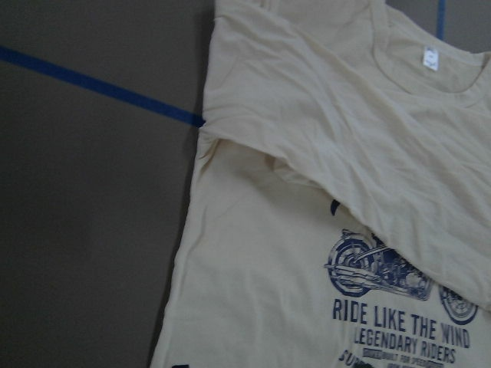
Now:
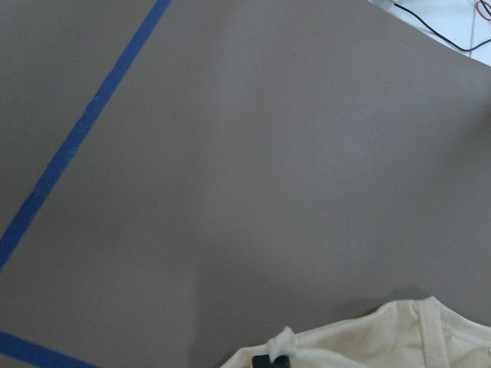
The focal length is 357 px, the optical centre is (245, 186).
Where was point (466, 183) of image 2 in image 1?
out of view
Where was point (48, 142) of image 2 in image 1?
out of view
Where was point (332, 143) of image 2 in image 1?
out of view
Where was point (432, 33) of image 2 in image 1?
out of view
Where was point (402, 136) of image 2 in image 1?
out of view
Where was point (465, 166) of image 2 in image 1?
out of view
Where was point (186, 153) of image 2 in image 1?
out of view
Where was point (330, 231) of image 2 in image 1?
out of view
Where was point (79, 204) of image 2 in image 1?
out of view
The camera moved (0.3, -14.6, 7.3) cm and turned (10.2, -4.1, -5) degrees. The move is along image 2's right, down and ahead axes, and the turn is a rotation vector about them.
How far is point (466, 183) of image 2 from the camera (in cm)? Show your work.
Match in image 1: out of view, so can't triangulate
Depth: about 33.9 cm
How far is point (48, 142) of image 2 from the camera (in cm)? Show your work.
Match in image 1: out of view, so can't triangulate
Depth: about 23.7 cm
